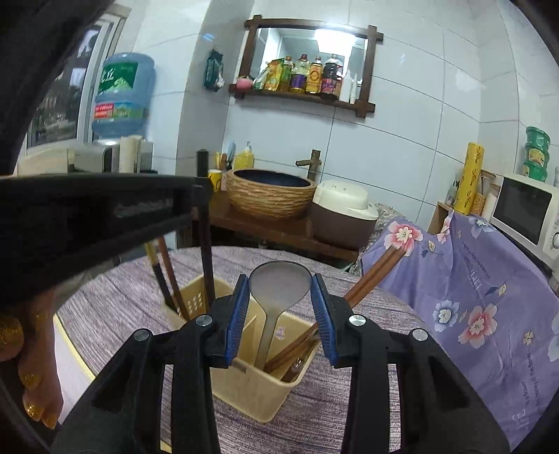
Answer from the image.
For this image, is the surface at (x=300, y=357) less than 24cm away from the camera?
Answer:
yes
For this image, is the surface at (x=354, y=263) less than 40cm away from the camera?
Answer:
no
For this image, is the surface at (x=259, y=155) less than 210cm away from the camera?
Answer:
yes
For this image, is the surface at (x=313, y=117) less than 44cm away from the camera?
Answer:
no
